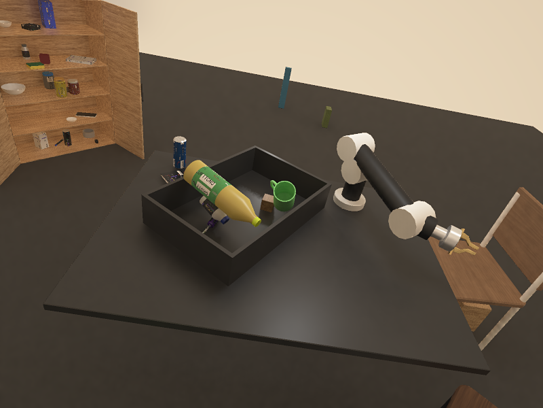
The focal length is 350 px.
**Say how far the bottle near [220, 192] is from the cube near [267, 202]. (in feet)**
0.9 feet.

**Which is nearest the camera out of the bottle near [220, 192] and the cube near [267, 202]?**
The bottle.

**camera to the spot at [244, 272] distance pls
(in feet)**
3.6 feet.

**How far back from the lens is the mug near [283, 194]? (in feet)**
4.5 feet.

**Estimate depth: the spot at [298, 188]. (in feet)**
4.9 feet.

**Tell me the distance from the viewpoint to the spot at [324, 215]. (in feet)**
4.7 feet.

